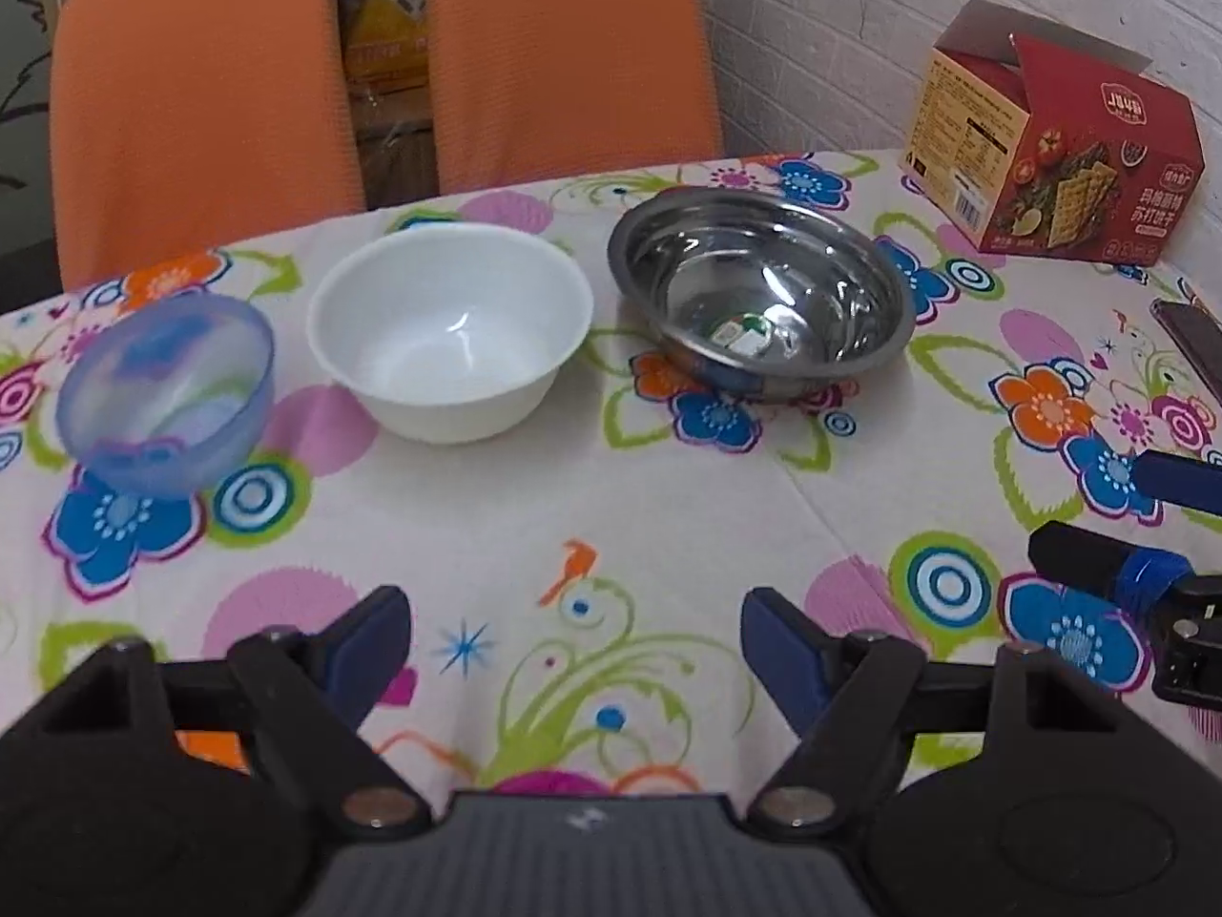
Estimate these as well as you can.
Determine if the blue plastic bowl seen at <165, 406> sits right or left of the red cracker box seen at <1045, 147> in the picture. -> left
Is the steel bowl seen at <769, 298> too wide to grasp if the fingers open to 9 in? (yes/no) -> no
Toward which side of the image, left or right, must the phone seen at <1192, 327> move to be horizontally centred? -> left
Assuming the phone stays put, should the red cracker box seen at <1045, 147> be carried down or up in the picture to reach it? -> down
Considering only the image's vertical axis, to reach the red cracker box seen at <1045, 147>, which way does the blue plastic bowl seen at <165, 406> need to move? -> up
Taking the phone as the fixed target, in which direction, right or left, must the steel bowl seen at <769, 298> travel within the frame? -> right
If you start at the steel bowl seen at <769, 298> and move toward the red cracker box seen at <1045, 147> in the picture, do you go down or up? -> up
